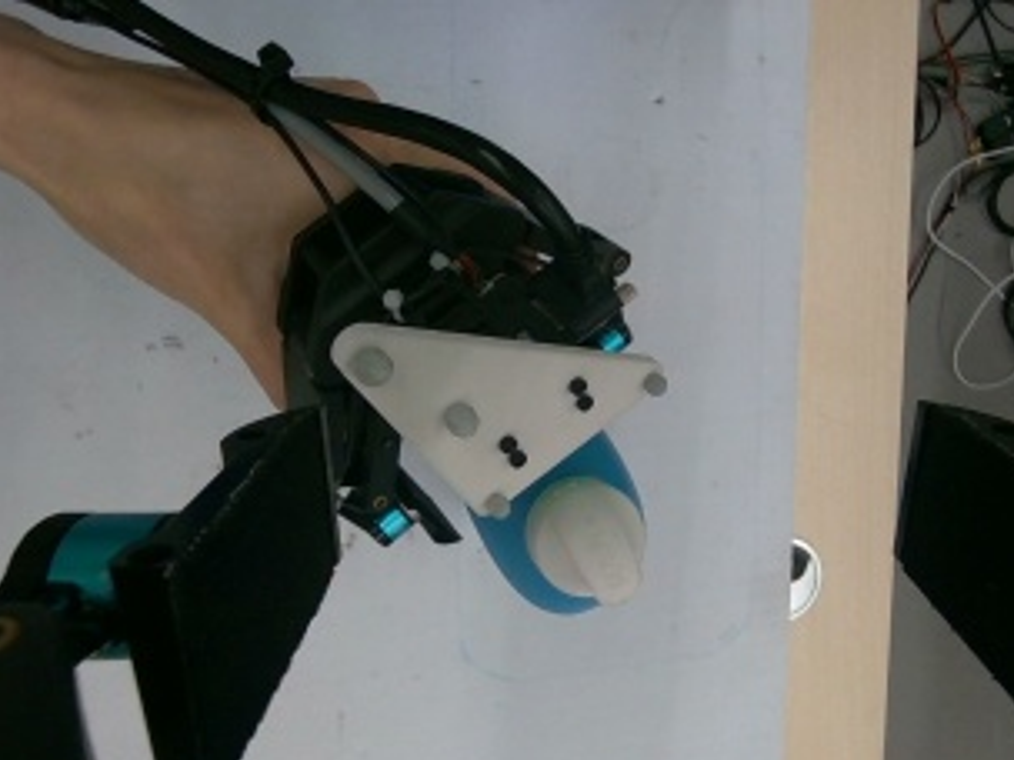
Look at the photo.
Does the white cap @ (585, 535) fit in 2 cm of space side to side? Nope
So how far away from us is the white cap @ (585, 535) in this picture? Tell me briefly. Estimated at 20.0 cm.
